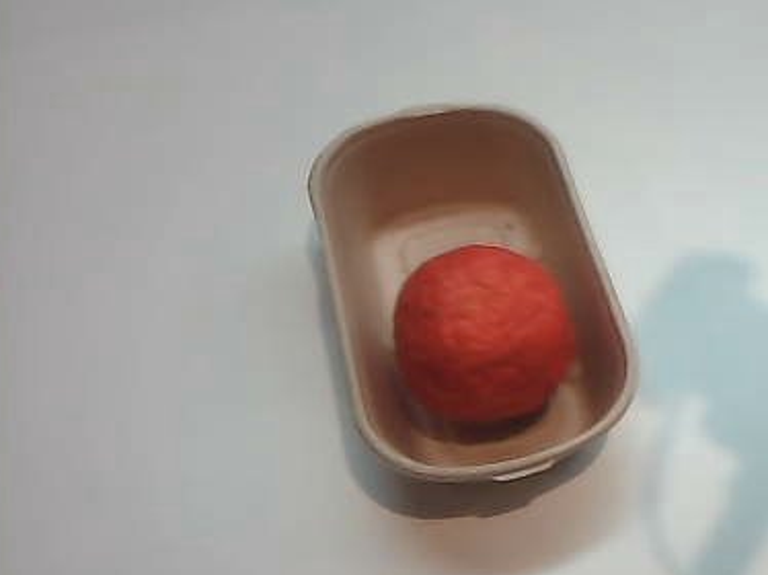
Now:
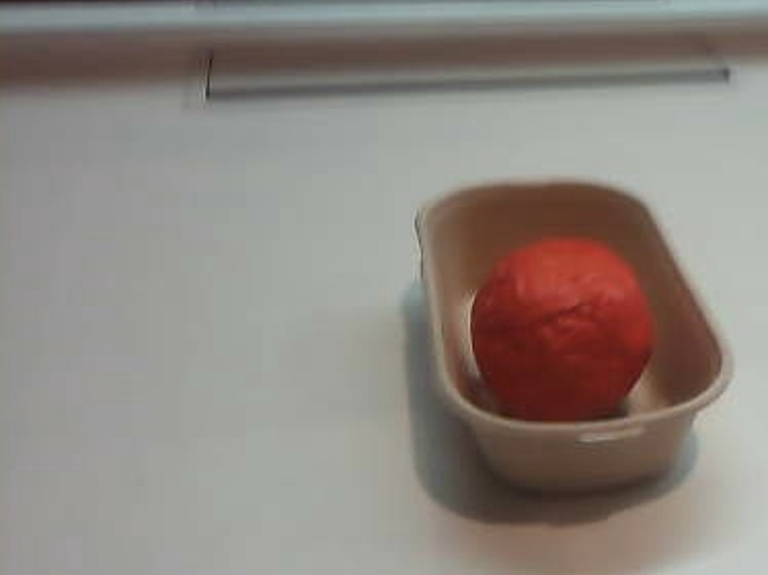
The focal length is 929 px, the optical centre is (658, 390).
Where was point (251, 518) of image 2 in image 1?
[207, 533]
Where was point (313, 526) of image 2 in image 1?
[265, 536]
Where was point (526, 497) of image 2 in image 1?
[456, 486]
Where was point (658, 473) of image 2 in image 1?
[575, 451]
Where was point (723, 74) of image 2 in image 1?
out of view
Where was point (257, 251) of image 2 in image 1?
[147, 184]
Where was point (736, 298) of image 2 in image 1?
[649, 213]
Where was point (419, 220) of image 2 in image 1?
[314, 192]
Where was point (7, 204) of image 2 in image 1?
out of view
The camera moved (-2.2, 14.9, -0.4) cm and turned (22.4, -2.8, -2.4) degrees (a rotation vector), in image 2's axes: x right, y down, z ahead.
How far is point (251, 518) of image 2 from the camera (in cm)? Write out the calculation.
In image 1: (207, 533)
Lens distortion: small
Corrected for the turn = (207, 533) rotated by (-22.4, 2.8, 2.4) degrees = (187, 920)
Parallax in y = 920 − 518 = 402 px
Pixels from centre = 920 − 390 = 530 px
Depth = (focal length × move down − pixels from centre × move ahead) / parallax = (929 × 14.9 − 530 × (-0.4)) / 402 = (13842.1 − (-212)) / 402 = 14054.1 / 402 = 35.0 cm
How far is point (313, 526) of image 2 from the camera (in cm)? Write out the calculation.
In image 1: (265, 536)
Lens distortion: small
Corrected for the turn = (265, 536) rotated by (-22.4, 2.8, 2.4) degrees = (249, 928)
Parallax in y = 928 − 526 = 402 px
Pixels from centre = 928 − 390 = 538 px
Depth = (focal length × move down − pixels from centre × move ahead) / parallax = (929 × 14.9 − 538 × (-0.4)) / 402 = (13842.1 − (-215.2)) / 402 = 14057.3 / 402 = 35.0 cm
